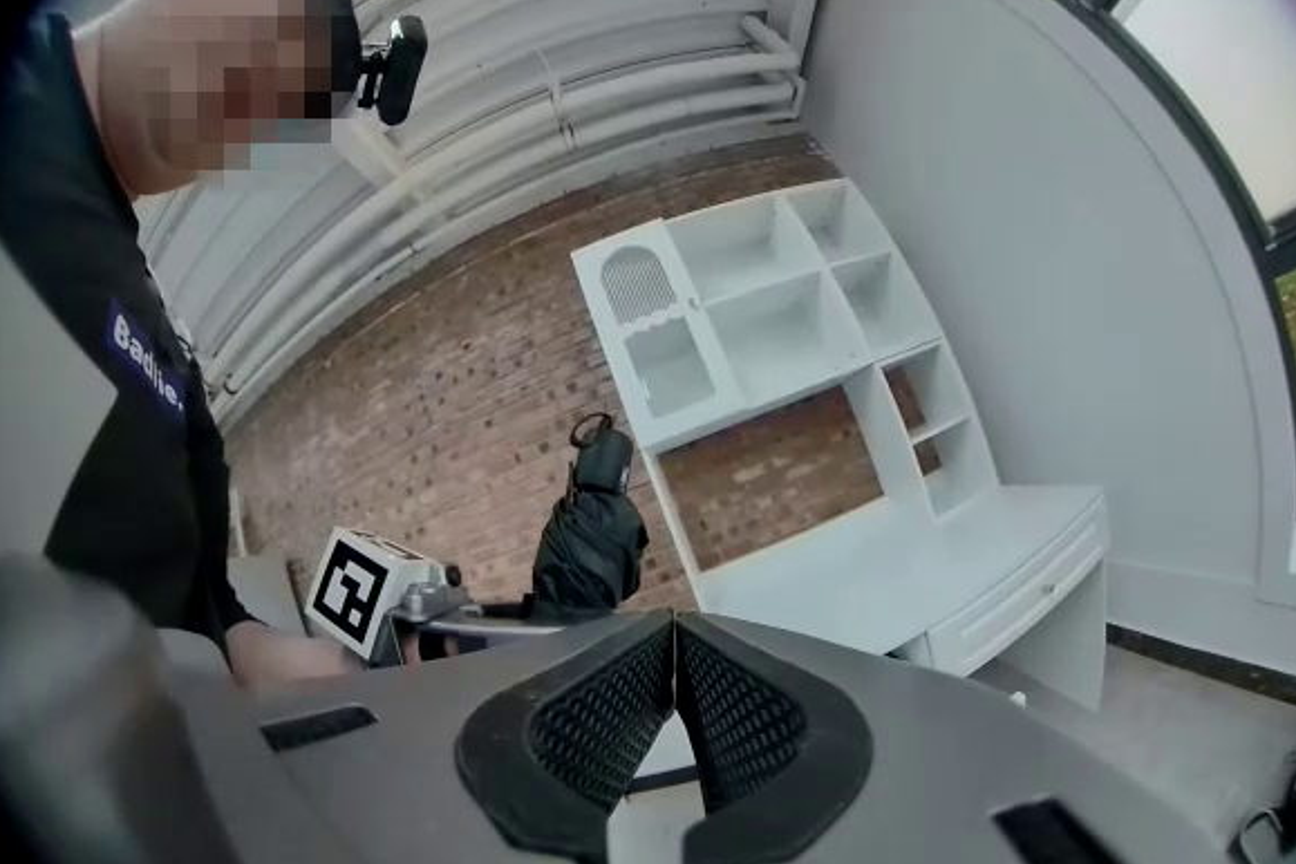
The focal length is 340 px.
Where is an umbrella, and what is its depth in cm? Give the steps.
Pixel: (589, 529)
Endpoints: (552, 511), (647, 537)
Size in the image = √((647 - 552)² + (537 - 511)²) = 98 px
Actual size ≈ 6.9 cm
Distance from the camera = focal length × actual size / size in the image = 340 × 6.9 / 98 = 23.9 cm
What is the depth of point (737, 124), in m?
1.229
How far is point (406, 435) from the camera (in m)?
1.248
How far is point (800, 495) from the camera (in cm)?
112.5
